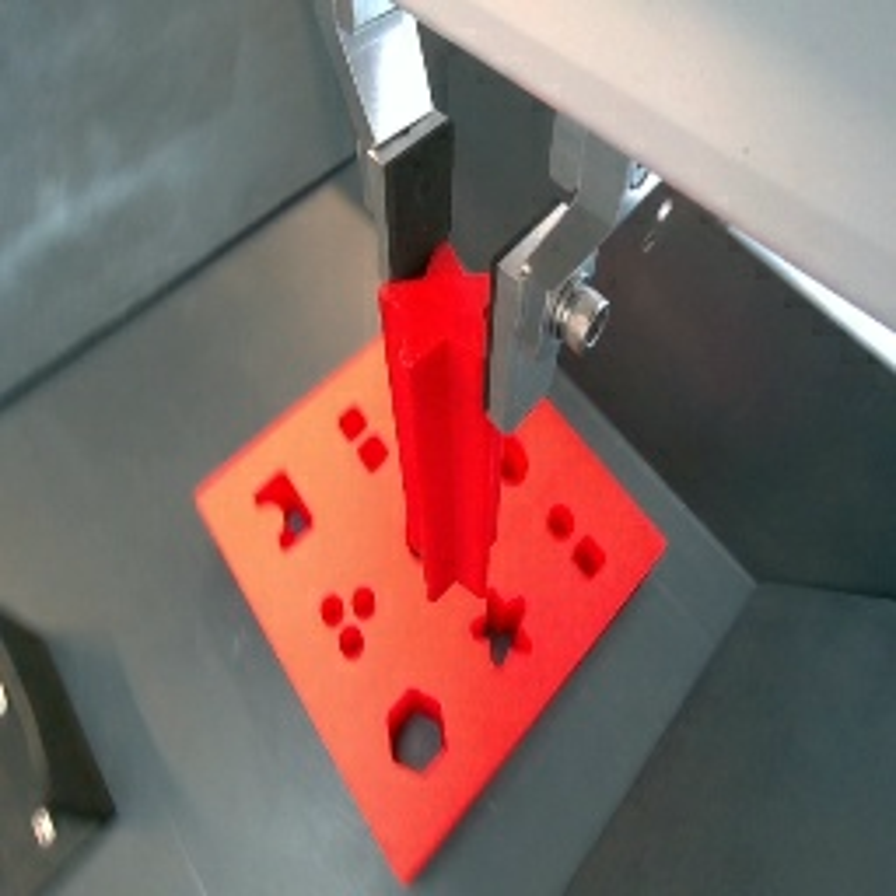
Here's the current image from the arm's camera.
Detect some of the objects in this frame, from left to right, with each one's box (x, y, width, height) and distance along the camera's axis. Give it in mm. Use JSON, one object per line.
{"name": "black plastic part", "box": [0, 612, 116, 284], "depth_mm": 299}
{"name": "red board with holes", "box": [196, 343, 469, 539], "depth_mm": 344}
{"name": "black plastic part", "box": [564, 186, 332, 409], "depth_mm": 356}

